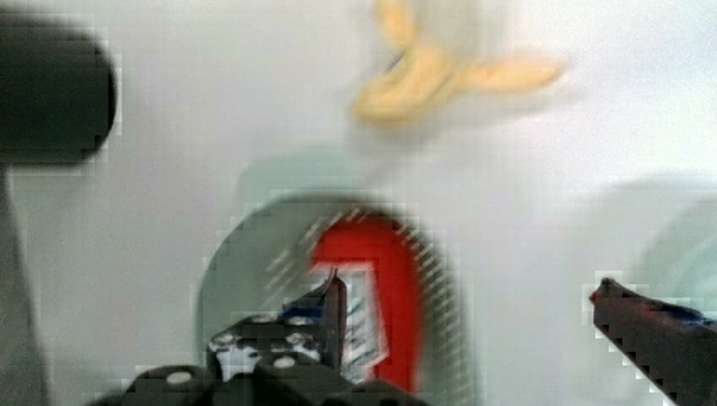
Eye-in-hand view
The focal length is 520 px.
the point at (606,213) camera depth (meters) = 0.377
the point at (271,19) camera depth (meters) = 0.334
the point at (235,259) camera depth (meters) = 0.323
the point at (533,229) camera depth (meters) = 0.367
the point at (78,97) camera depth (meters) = 0.296
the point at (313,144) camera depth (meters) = 0.337
